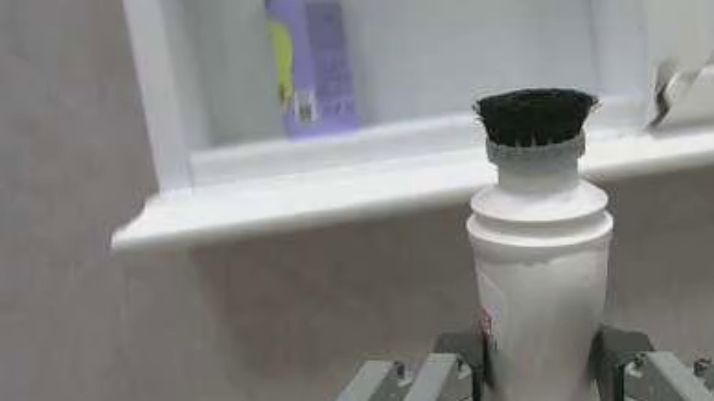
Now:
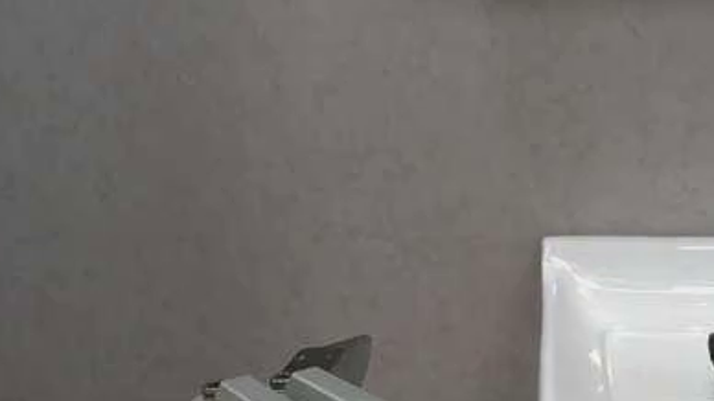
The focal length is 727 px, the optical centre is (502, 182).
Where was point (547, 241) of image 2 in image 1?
out of view
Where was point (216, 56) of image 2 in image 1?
out of view
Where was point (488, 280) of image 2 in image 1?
out of view
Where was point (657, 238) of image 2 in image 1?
out of view
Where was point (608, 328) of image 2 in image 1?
out of view
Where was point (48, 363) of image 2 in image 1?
out of view
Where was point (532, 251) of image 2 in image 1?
out of view
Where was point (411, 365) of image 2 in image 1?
out of view
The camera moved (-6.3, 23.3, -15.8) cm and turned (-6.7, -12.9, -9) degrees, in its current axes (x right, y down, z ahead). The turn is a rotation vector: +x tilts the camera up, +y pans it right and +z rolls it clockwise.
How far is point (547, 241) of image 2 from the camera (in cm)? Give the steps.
Same point in image 1: out of view, so can't triangulate
Depth by eye: about 75.0 cm
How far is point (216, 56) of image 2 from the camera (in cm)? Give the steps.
Same point in image 1: out of view, so can't triangulate
Depth by eye: about 73.6 cm
